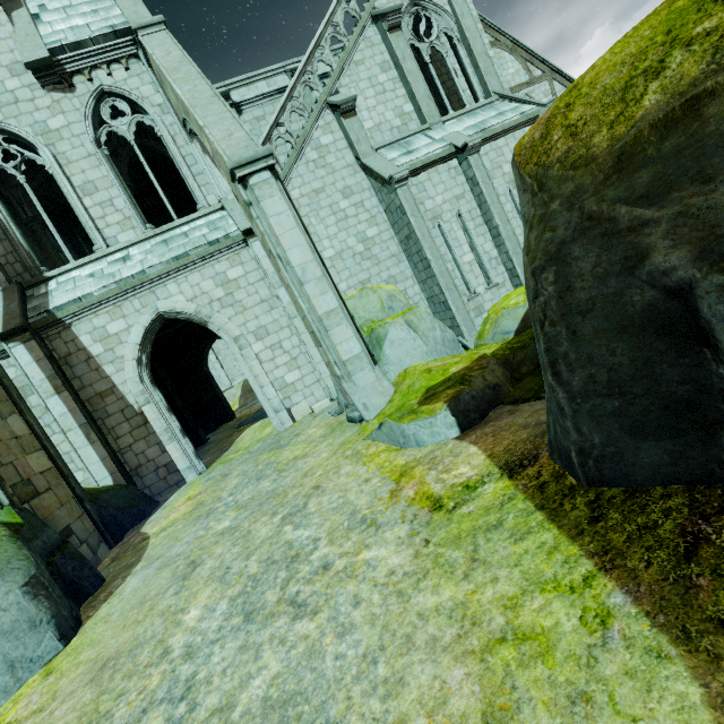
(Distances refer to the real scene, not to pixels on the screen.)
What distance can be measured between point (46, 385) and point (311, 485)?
858 cm

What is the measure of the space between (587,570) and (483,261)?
511 inches

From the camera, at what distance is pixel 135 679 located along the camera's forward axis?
345 cm

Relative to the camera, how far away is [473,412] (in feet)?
16.9

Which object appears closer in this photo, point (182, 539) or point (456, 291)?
point (182, 539)

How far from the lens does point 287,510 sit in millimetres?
5355

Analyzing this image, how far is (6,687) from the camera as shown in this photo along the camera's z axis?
4316 millimetres

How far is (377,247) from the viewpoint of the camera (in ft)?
45.0

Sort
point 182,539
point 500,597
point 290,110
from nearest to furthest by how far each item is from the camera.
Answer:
point 500,597
point 182,539
point 290,110

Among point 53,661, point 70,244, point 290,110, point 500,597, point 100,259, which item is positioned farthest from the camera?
point 70,244

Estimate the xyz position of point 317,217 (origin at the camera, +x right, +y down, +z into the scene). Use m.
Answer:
(-1.62, -5.23, 13.13)

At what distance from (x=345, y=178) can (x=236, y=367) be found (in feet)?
121

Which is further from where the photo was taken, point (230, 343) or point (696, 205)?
point (230, 343)

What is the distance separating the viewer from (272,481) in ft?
23.0

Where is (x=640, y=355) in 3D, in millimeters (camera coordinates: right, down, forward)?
(1927, -43, 2502)

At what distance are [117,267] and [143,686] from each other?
10406 mm

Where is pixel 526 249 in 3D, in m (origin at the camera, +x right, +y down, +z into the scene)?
(1.38, -0.94, 3.04)

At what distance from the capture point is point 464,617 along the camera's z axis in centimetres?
239

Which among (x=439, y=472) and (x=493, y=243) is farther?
(x=493, y=243)

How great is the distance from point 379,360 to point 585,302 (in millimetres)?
6018

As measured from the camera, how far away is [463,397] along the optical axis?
515 centimetres

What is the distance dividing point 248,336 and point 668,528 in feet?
34.9

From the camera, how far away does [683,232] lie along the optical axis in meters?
2.05
